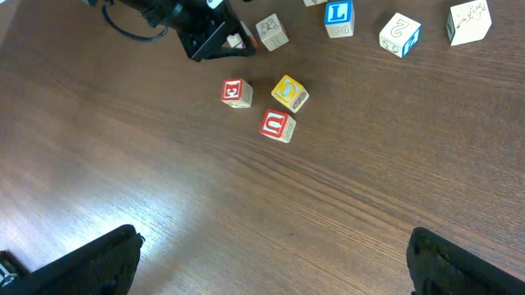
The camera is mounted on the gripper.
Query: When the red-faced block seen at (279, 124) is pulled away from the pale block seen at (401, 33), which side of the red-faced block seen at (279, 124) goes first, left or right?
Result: Left
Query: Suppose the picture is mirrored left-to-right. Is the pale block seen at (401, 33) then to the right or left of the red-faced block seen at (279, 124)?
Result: Left
